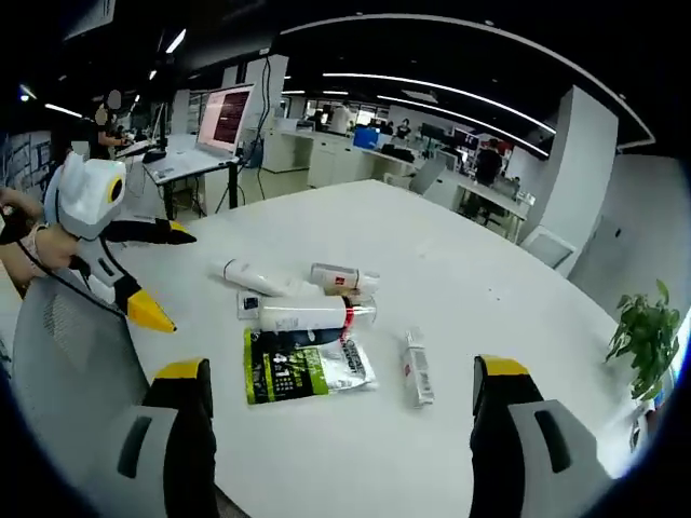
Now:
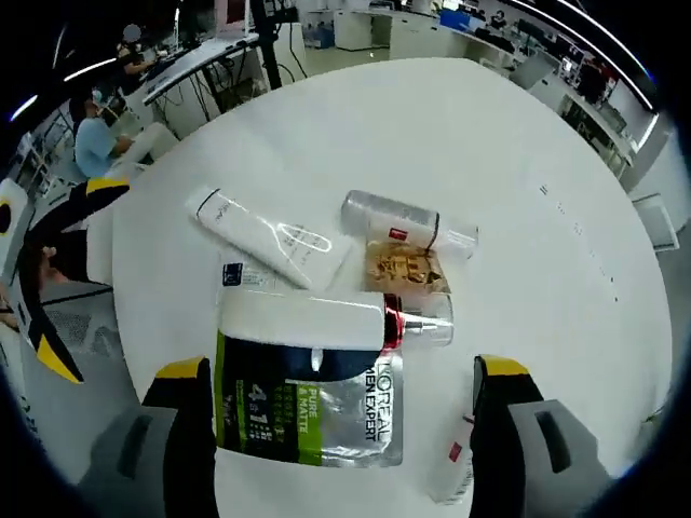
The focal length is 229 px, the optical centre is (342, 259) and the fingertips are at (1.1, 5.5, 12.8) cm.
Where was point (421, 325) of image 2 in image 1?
[361, 311]
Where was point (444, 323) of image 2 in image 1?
[371, 308]
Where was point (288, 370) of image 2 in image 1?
[295, 344]
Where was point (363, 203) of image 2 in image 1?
[321, 267]
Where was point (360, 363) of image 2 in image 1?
[334, 334]
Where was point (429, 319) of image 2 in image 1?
[364, 308]
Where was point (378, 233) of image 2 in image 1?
[329, 282]
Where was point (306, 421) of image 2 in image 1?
[313, 367]
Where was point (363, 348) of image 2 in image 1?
[334, 326]
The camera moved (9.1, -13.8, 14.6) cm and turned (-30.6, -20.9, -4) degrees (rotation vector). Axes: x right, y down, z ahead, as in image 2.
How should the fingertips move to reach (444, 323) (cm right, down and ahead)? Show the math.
In image 1: (371, 308)
Lens distortion: small
With the camera's turn undone = (371, 308) rotated by (30.6, 20.9, 4) degrees = (469, 185)
Disparity in y = 185 − 323 = -138 px
Pixels from centre = 185 − 259 = -74 px
Depth = (focal length × move down − pixels from centre × move ahead) ÷ disparity = (229 × (-13.8) − (-74) × 14.6) ÷ (-138) = (-3160.2 − (-1080.4)) ÷ (-138) = -2079.8 ÷ (-138) = 15.1 cm
Right of the camera ≈ 7.5 cm
Down from the camera ≈ 4.7 cm
Offset = (right, down, depth) − fingertips = (7.5, 4.7, 15.1) − (1.1, 5.5, 12.8) = (6.4, -0.8, 2.3) cm
Between the fingers? no
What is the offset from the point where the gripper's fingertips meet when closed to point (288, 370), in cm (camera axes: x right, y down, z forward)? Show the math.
In image 1: (295, 344)
Lens distortion: small
With the camera's turn undone = (295, 344) rotated by (30.6, 20.9, 4) degrees = (380, 216)
Disparity in y = 216 − 370 = -154 px
Pixels from centre = 216 − 259 = -43 px
Depth = (focal length × move down − pixels from centre × move ahead) ÷ disparity = (229 × (-13.8) − (-43) × 14.6) ÷ (-154) = (-3160.2 − (-627.8)) ÷ (-154) = -2532.4 ÷ (-154) = 16.4 cm
Right of the camera ≈ -4.3 cm
Down from the camera ≈ 8.9 cm
Offset = (right, down, depth) − fingertips = (-4.3, 8.9, 16.4) − (1.1, 5.5, 12.8) = (-5.4, 3.4, 3.6) cm
Between the fingers? no
